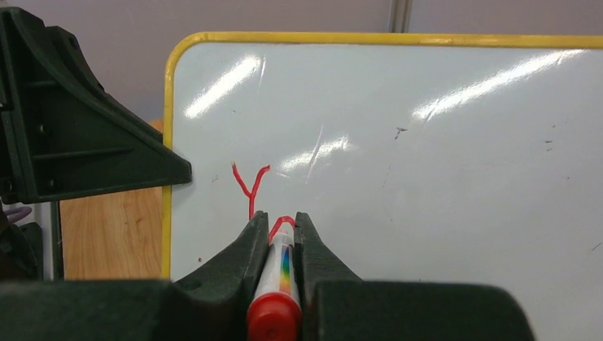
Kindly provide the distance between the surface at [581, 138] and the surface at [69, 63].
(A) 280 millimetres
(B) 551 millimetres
A
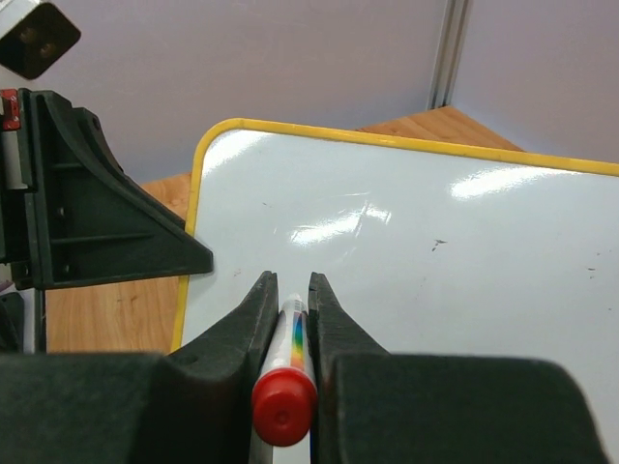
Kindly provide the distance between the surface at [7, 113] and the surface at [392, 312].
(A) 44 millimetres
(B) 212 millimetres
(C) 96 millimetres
B
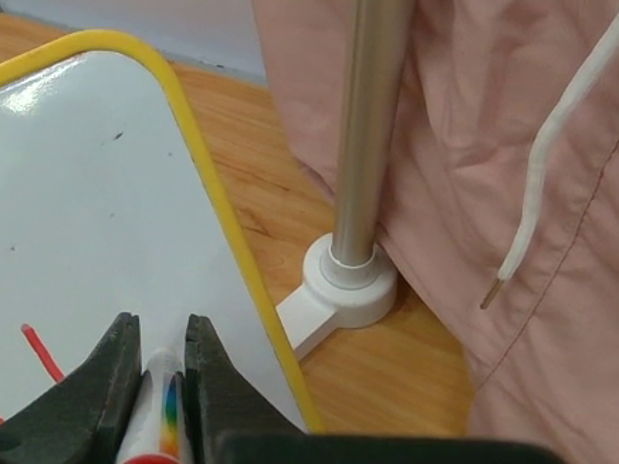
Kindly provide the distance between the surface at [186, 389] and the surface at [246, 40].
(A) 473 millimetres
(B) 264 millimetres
A
